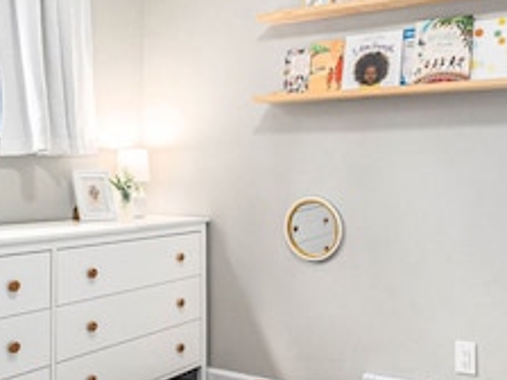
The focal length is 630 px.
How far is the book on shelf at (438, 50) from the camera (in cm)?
244.5
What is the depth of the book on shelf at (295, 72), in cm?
277.3
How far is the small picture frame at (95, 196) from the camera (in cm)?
290.4
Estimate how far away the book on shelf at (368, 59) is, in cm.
259.2
